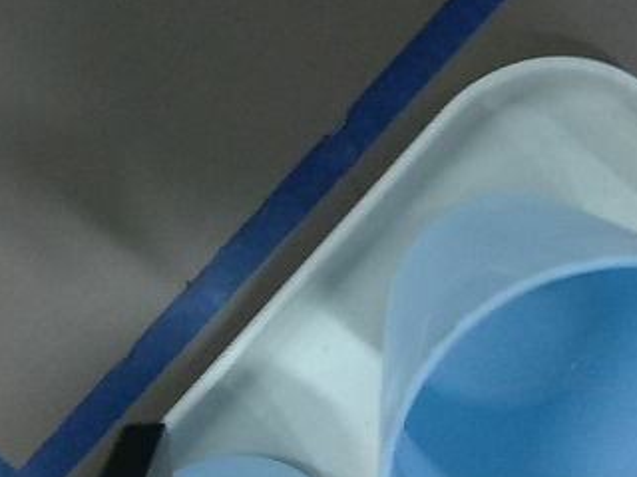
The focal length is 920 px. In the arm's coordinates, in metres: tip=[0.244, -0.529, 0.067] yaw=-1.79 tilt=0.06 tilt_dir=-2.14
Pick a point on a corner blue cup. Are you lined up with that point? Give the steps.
Corner blue cup: pixel (546, 332)
Where the gripper would land: (383, 351)
Gap right in the image ≈ 0.040 m
Gap up in the image ≈ -0.001 m
Image right, in the arm's axes = (cos(yaw), sin(yaw)) = (cos(-1.79), sin(-1.79)) = (-0.217, -0.976)
Image up, in the arm's axes = (-sin(yaw), cos(yaw)) = (0.976, -0.217)
Move = gap right · image right + gap up · image up = 0.040 · (-0.217, -0.976) + (-0.001) · (0.976, -0.217) = (-0.010, -0.039) m
New position = tip + move = (0.244, -0.529) + (-0.010, -0.039) = (0.234, -0.568) m
Length of the move = √((-0.010)² + (-0.039)²) = 0.040 m
Lined up (within 0.02 m)? 0.040 ≥ 0.02, so no
